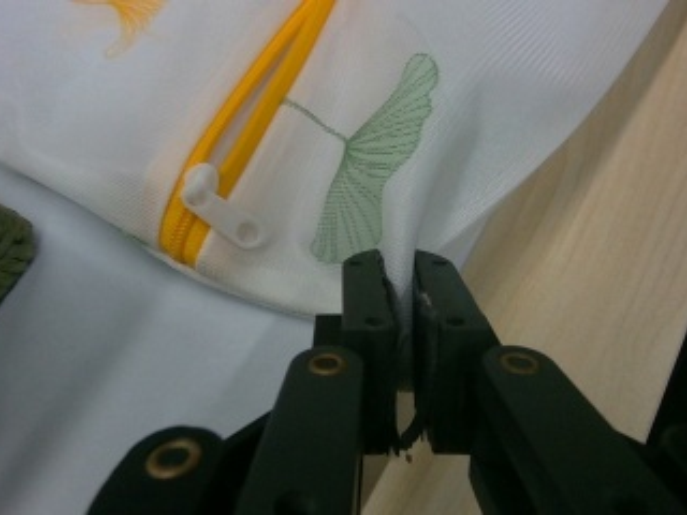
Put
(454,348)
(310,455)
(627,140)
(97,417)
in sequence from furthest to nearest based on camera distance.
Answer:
(627,140) → (97,417) → (454,348) → (310,455)

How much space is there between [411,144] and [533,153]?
0.039 metres

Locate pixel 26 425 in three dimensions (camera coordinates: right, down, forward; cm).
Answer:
(-8.2, 4.4, 12.2)

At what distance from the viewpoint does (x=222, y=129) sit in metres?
0.130

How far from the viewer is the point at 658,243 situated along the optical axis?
0.456ft

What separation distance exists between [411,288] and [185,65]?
3.81 inches

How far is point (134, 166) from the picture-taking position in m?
0.125

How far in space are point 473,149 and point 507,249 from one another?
1.26 inches

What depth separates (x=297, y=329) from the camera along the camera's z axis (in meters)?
0.112

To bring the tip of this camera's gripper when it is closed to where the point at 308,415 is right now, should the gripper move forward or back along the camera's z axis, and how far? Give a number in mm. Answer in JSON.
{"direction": "back", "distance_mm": 53}

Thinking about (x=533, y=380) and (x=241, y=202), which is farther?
(x=241, y=202)

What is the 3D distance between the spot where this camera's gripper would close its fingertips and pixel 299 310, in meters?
0.024

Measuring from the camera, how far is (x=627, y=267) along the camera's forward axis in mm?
137

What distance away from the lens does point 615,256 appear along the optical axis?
138 mm

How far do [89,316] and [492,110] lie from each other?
130 mm

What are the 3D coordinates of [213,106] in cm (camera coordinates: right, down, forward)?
(-3.7, -4.3, 13.3)

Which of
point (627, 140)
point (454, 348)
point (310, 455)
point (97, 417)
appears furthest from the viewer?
point (627, 140)

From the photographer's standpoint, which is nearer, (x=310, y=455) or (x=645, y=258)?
(x=310, y=455)

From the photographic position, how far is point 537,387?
65 mm

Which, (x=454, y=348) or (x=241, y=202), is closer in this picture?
(x=454, y=348)

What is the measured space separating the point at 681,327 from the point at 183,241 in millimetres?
140

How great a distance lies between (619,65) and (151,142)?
0.489 ft

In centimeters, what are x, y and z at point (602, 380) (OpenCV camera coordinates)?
(7.1, 3.4, 12.6)

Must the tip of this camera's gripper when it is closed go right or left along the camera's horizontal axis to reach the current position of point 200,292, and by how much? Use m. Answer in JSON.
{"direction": "left", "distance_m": 0.048}

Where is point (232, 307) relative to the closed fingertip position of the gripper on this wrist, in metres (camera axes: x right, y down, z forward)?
(-0.040, 0.005, 0.000)

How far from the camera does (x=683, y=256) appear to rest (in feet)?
0.450

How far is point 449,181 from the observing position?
12.8 centimetres
